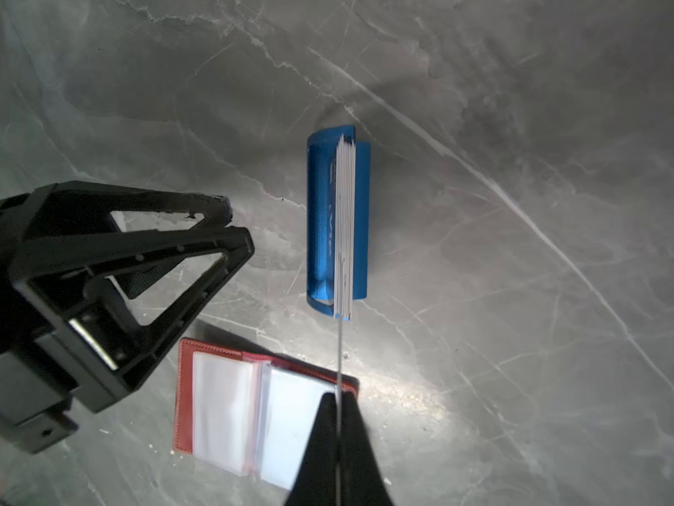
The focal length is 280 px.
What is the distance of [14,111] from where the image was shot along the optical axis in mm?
291

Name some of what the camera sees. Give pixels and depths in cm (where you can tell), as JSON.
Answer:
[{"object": "blue rack", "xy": [318, 218], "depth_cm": 18.5}, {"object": "pale credit card", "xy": [338, 350]}]

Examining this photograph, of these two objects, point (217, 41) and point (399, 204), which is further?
point (217, 41)

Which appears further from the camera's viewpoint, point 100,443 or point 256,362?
point 100,443

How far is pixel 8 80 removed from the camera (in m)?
0.29

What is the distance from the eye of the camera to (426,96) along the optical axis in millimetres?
190

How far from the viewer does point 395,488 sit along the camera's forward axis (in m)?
0.23

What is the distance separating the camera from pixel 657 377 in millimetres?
178

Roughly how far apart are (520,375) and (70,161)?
1.426 ft

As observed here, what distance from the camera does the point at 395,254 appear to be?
207 mm

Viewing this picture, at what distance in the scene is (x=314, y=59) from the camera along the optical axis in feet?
0.67

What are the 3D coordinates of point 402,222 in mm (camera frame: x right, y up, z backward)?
(46, 21, -203)

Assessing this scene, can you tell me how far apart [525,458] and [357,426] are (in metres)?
0.20

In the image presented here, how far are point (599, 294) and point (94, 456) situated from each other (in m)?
0.50

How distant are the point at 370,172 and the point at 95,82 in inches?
10.95

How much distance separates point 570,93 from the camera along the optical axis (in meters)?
0.17

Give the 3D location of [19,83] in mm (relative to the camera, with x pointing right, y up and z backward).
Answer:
(-338, 168, -285)

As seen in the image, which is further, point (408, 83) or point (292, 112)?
point (292, 112)
